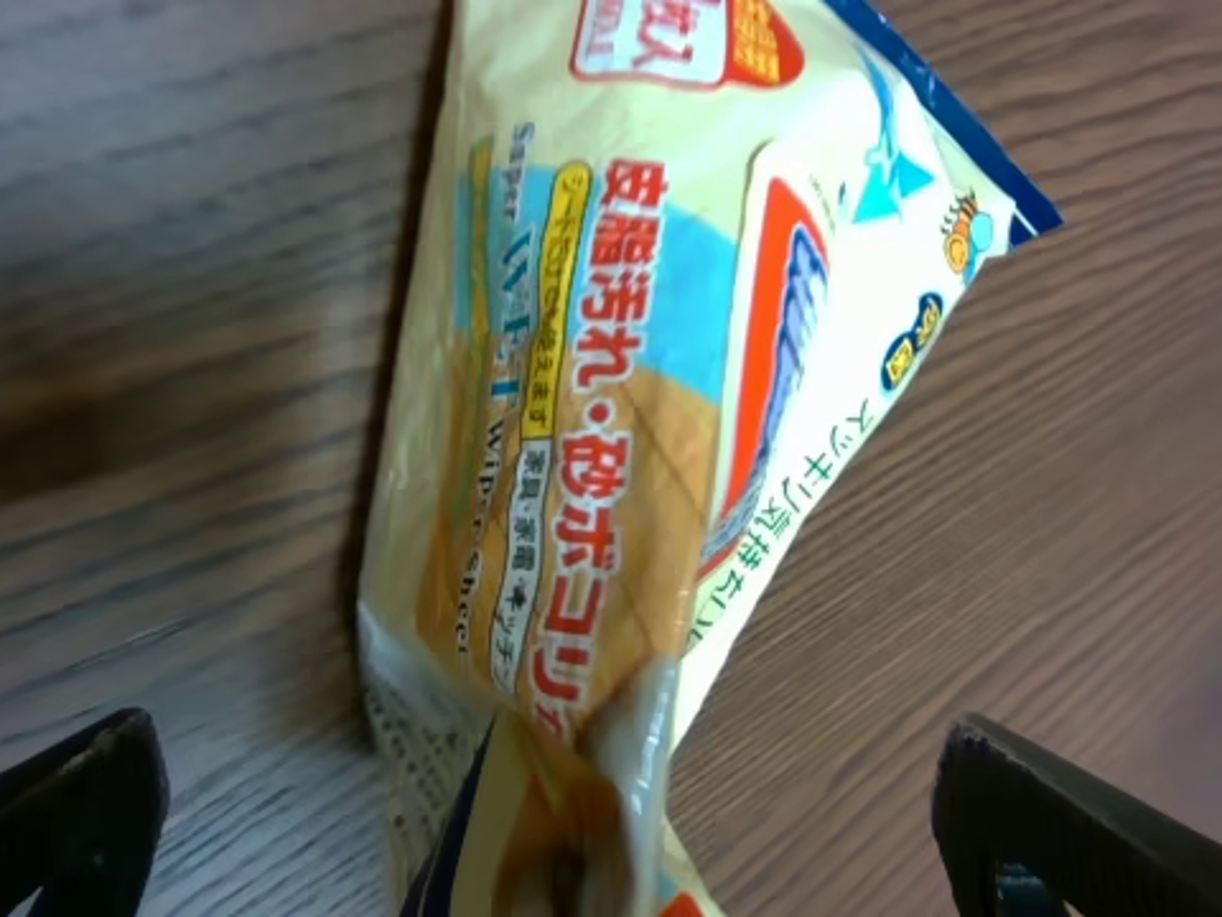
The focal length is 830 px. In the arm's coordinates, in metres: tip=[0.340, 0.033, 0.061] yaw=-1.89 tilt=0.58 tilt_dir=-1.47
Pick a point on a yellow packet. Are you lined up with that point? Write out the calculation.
Yellow packet: at (604, 436)
Where the gripper would land: (543, 758)
Offset right in the picture: about 0.008 m
Offset up in the picture: about 0.037 m
Picture right, in the arm's axes = (cos(yaw), sin(yaw)) = (cos(-1.89), sin(-1.89)) = (-0.314, -0.949)
Picture up, in the arm's axes = (-sin(yaw), cos(yaw)) = (0.949, -0.314)
Move = offset right * picture right + offset up * picture up = 0.008 * (-0.314, -0.949) + 0.037 * (0.949, -0.314) = (0.033, -0.019) m
New position = tip + move = (0.340, 0.033) + (0.033, -0.019) = (0.373, 0.014) m
Distance to move = sqrt(0.033^2 + (-0.019)^2) = 0.038 m
Lined up (within 0.02 m)? 0.038 >= 0.02, so no
